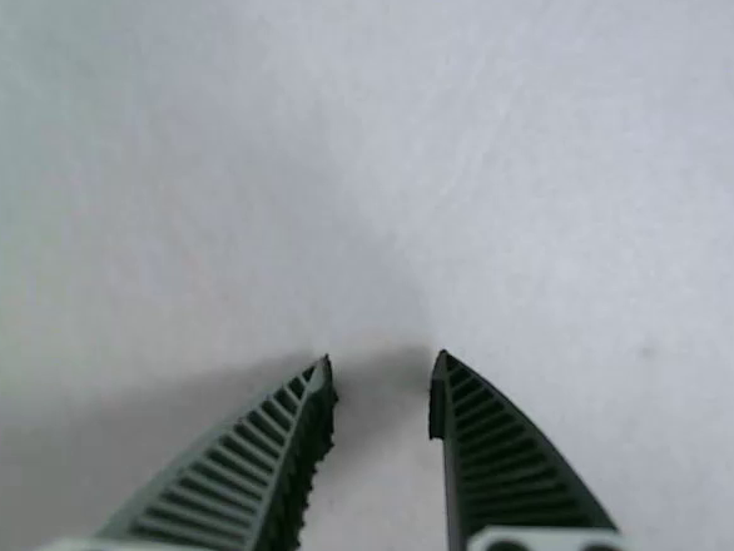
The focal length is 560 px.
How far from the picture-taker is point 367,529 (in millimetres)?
137

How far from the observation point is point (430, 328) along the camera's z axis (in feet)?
0.466

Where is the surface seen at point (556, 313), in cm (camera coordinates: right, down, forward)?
(4.9, 1.0, 14.8)

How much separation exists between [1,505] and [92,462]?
0.020 metres

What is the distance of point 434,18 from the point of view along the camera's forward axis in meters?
0.143

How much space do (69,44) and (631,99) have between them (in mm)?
142

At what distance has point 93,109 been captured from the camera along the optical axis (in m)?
0.131

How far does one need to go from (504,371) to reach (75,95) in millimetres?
123

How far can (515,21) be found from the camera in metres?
0.146

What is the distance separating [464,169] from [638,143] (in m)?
0.049

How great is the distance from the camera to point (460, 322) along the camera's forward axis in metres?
0.144

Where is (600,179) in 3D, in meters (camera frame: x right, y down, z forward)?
(0.062, -0.025, 0.151)

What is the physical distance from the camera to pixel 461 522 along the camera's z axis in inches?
3.30

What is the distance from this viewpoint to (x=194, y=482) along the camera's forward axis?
89mm

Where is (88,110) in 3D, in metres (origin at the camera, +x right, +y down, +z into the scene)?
(-0.065, -0.038, 0.131)

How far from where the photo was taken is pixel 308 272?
5.46 inches

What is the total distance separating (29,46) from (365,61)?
0.078 metres
